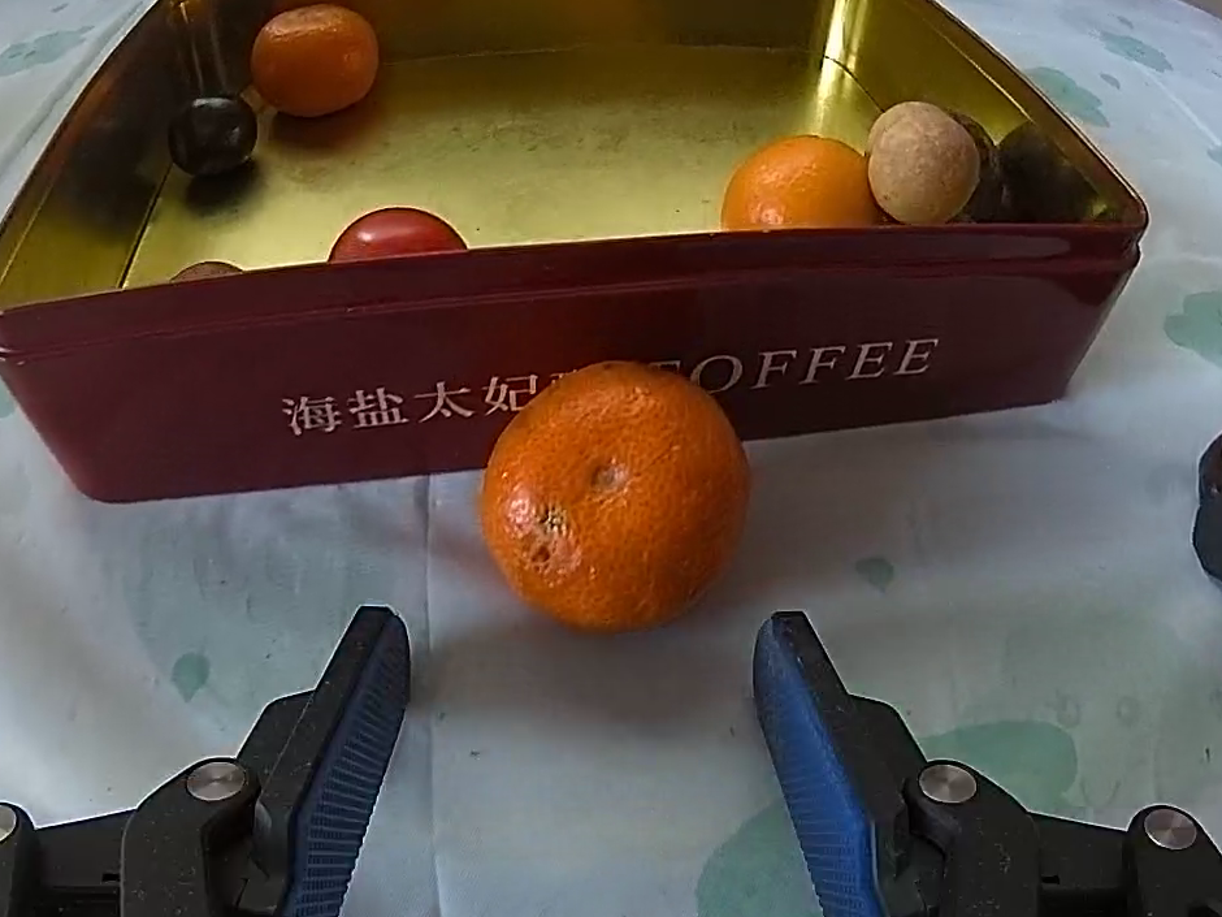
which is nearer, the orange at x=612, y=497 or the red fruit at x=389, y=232 The orange at x=612, y=497 and the red fruit at x=389, y=232 differ in depth, and the closer of them is the orange.
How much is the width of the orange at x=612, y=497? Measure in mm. Width-wise, the orange at x=612, y=497 comes in at 39 millimetres.
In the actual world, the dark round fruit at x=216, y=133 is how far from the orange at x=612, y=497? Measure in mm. The dark round fruit at x=216, y=133 and the orange at x=612, y=497 are 171 millimetres apart.
